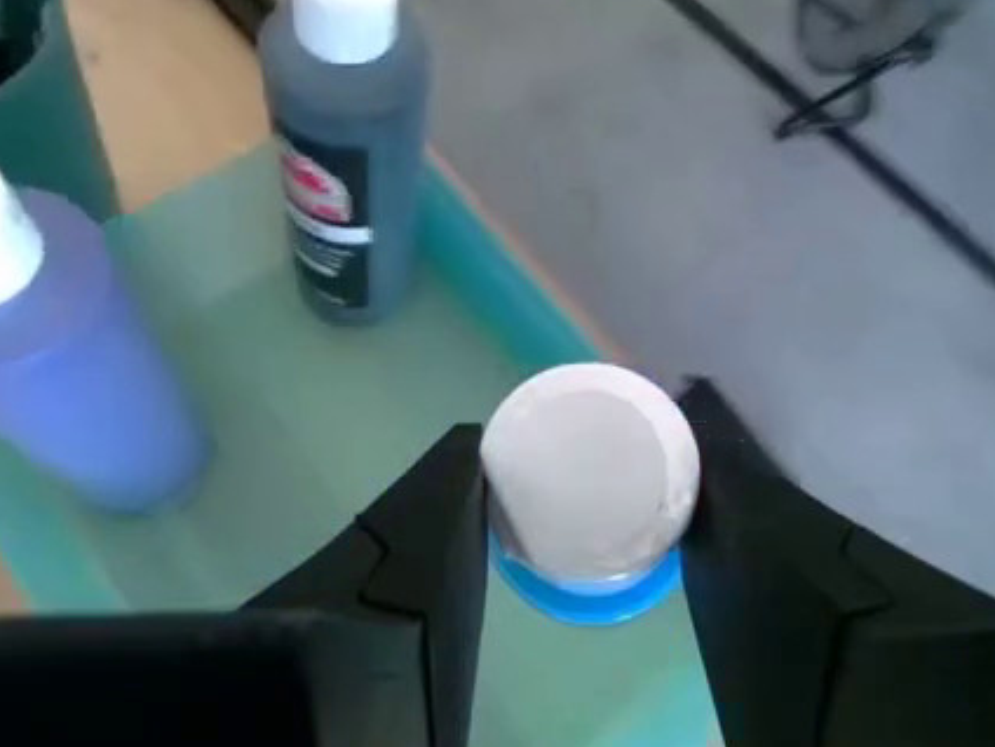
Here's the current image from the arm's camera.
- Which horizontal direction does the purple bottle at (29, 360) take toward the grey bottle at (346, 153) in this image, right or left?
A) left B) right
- B)
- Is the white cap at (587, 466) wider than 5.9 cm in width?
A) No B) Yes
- A)
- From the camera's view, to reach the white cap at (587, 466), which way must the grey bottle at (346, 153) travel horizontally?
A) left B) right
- B)
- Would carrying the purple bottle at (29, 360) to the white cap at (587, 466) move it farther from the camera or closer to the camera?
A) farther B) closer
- B)
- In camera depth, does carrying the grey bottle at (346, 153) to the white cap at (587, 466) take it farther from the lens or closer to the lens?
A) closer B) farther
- A)
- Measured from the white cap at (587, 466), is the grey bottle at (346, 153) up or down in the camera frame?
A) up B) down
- A)
